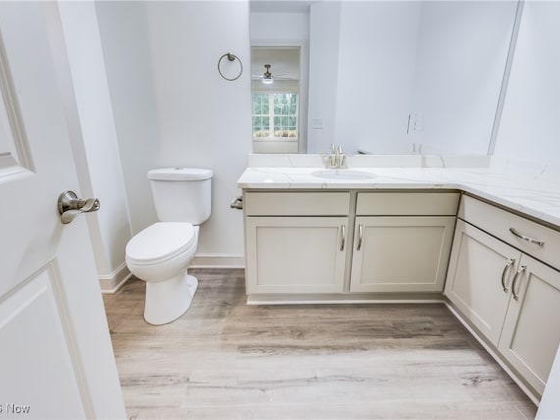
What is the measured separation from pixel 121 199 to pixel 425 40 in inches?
92.9

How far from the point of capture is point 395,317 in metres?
1.76

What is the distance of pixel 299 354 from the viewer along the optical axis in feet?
4.92

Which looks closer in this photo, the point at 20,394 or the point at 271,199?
the point at 20,394

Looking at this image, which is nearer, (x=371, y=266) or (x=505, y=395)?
(x=505, y=395)

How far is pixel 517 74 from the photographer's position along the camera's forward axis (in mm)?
1725

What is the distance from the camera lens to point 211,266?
2.37 m

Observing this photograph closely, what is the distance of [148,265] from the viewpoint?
5.04 feet

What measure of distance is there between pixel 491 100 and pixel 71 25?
2.53 metres

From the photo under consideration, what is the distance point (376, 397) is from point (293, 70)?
6.18ft

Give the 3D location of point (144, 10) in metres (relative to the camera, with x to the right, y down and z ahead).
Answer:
(-0.84, -1.24, 1.84)

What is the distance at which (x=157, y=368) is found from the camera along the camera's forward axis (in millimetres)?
1431

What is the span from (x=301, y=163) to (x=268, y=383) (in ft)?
4.35

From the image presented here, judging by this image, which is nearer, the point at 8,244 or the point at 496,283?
the point at 8,244

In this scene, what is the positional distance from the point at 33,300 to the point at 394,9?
7.57 feet

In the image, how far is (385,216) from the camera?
1.65m

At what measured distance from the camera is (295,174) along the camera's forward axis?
183cm

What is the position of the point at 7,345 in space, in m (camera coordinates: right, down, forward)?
(-0.43, 0.21, 0.48)

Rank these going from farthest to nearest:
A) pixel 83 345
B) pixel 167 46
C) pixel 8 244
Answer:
pixel 167 46, pixel 83 345, pixel 8 244

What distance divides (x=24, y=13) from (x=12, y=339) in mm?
538

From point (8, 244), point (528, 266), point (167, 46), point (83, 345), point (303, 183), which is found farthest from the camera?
point (167, 46)

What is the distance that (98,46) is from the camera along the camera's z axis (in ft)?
6.00

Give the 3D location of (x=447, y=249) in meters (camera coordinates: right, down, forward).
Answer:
(1.00, 0.24, 1.71)
